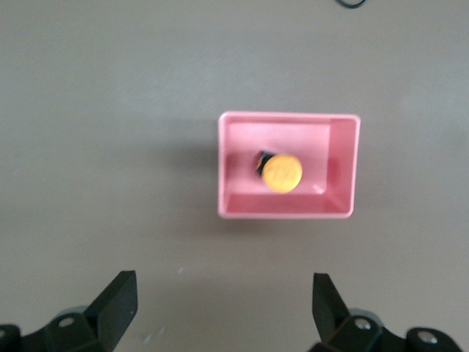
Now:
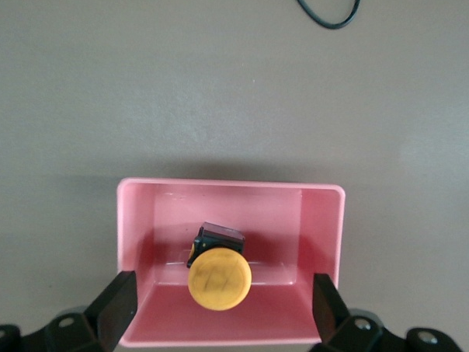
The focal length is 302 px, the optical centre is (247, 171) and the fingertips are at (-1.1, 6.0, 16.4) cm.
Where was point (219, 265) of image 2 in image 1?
[282, 163]
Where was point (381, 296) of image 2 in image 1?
[386, 202]
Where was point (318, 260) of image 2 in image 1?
[341, 170]
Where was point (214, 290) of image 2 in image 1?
[279, 180]
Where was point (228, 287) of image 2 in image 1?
[287, 177]
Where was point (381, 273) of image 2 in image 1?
[386, 186]
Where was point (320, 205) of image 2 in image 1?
[342, 131]
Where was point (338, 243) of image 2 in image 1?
[354, 157]
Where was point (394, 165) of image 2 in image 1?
[397, 107]
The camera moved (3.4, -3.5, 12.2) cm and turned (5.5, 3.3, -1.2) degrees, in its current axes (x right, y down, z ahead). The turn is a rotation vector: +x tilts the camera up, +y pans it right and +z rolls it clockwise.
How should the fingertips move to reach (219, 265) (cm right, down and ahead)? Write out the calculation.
In image 1: (282, 163)
Lens distortion: small
Without the rotation = (282, 163) rotated by (-5.5, -3.3, 1.2) degrees = (264, 193)
Shift in y = 193 - 265 = -72 px
Pixels from centre = 193 - 171 = 22 px
Depth = (focal length × move down - pixels from centre × move ahead) / shift = (302 × (-3.5) - 22 × 12.2) / (-72) = (-1057 - 268.4) / (-72) = -1325.4 / (-72) = 18.4 cm
Right of the camera = (x - centre x) × depth / focal length = (219 - 247) × 18.4 / 302 = -1.7 cm
Down from the camera = (y - centre y) × depth / focal length = (265 - 171) × 18.4 / 302 = 5.7 cm
Offset = (right, down, depth) - fingertips = (-1.7, 5.7, 18.4) - (-1.1, 6.0, 16.4) = (-0.6, -0.3, 2.0) cm
Would the fingertips close on that exact spot? no
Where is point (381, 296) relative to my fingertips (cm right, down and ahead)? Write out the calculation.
In image 1: (386, 202)
Lens distortion: small
Without the rotation = (386, 202) rotated by (-5.5, -3.3, 1.2) degrees = (366, 233)
Shift in y = 233 - 296 = -63 px
Pixels from centre = 233 - 171 = 62 px
Depth = (focal length × move down - pixels from centre × move ahead) / shift = (302 × (-3.5) - 62 × 12.2) / (-63) = (-1057 - 756.4) / (-63) = -1813.4 / (-63) = 28.8 cm
Right of the camera ≈ 13.0 cm
Down from the camera ≈ 12.1 cm
Offset = (right, down, depth) - fingertips = (13.0, 12.1, 28.8) - (-1.1, 6.0, 16.4) = (14.1, 6.1, 12.4) cm
Would the fingertips close on that exact spot? no
